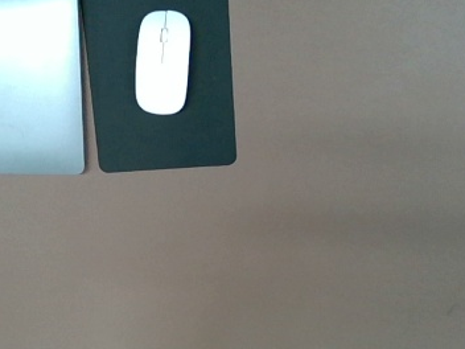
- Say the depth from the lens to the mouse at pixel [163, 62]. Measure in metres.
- 0.572 metres
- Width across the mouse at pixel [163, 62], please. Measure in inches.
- 2.3 inches
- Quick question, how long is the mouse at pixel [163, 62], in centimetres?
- 11.3 centimetres
